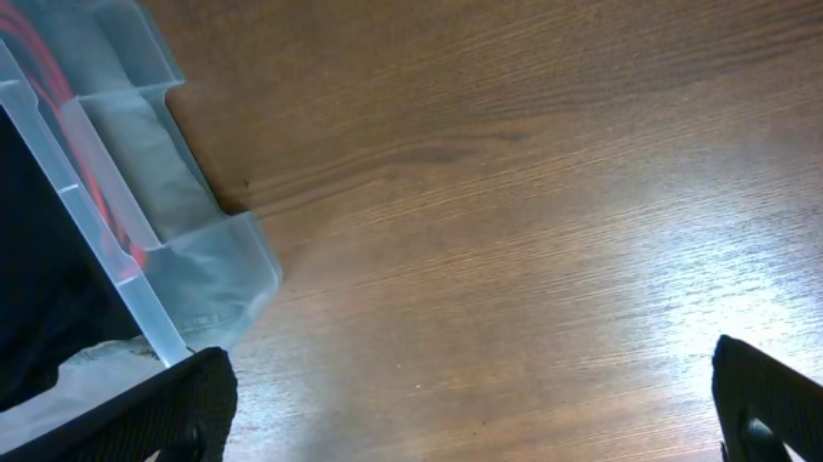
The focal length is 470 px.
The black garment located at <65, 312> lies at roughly 31.3 centimeters from the camera.
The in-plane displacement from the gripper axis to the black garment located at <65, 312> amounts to 26.6 centimeters to the left and 12.7 centimeters down.
